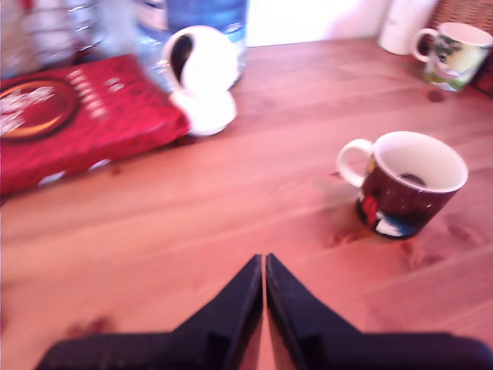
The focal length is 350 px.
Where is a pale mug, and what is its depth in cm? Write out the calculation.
Location: (454, 54)
Edges: (432, 83), (462, 23)
Apparent size = √((462 - 432)² + (83 - 23)²) = 67 px
Real size ≈ 10.2 cm
Distance from the camera = focal length × real size / apparent size = 350 × 10.2 / 67 = 53.3 cm
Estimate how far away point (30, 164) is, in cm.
32.3
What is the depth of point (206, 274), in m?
0.30
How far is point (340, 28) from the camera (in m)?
0.65
